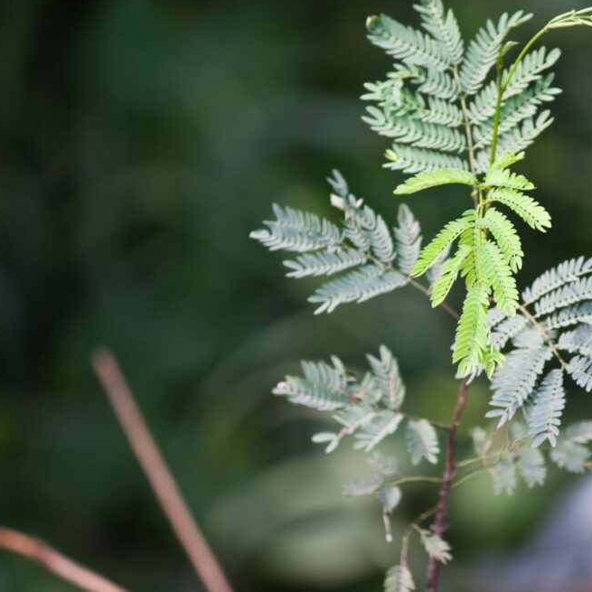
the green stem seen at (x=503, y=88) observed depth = 38.4 cm.
